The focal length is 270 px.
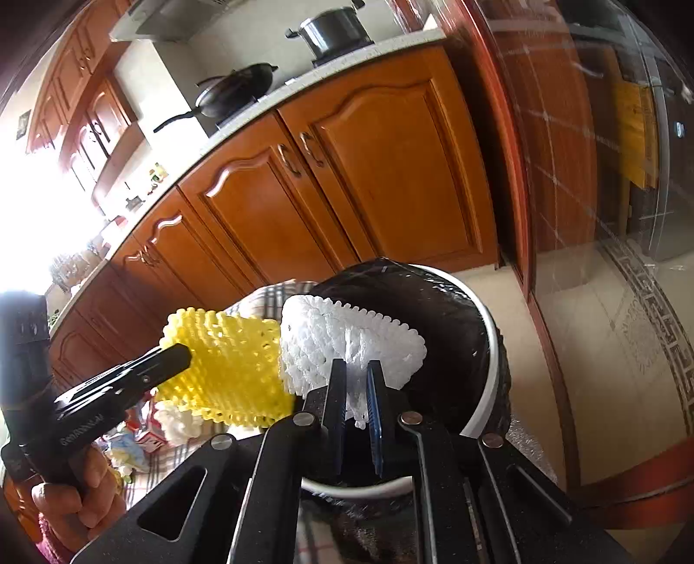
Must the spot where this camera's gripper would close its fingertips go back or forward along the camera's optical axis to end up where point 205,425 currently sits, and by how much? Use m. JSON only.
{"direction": "forward", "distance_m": 0.104}

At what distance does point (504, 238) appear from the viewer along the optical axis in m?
0.77

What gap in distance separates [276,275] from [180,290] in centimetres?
58.6

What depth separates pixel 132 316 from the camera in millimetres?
1189

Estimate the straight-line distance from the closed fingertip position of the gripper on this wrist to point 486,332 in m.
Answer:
0.10

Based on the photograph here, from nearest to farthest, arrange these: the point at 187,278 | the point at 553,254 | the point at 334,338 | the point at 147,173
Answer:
the point at 334,338, the point at 553,254, the point at 187,278, the point at 147,173

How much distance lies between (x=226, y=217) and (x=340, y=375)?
2.884 feet

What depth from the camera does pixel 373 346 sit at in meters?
0.12

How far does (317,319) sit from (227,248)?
3.029 feet

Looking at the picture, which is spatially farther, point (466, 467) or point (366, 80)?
point (366, 80)

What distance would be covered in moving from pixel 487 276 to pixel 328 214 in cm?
57.1

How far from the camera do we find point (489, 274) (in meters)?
0.85

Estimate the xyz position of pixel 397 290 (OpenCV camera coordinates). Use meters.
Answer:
(0.044, -0.007, 0.256)

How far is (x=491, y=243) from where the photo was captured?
754mm

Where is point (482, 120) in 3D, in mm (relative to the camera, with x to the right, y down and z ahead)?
(340, -462, 525)

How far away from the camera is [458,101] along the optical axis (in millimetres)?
476

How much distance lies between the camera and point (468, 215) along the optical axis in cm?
70.1

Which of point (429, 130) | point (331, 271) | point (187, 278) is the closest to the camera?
point (429, 130)

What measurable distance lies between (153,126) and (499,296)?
1.62 m

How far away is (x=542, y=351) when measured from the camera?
0.58m

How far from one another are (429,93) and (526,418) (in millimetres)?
805

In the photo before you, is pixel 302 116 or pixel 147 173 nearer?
pixel 302 116

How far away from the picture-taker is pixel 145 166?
1182 millimetres

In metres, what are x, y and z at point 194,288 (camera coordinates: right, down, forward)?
(-0.740, -0.045, 1.100)

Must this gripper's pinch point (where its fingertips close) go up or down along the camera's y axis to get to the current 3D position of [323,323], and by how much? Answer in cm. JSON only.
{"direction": "up", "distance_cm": 2.5}

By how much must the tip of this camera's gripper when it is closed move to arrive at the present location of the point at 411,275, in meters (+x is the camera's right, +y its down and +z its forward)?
(0.052, -0.056, 0.106)

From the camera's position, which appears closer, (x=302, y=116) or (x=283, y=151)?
(x=302, y=116)
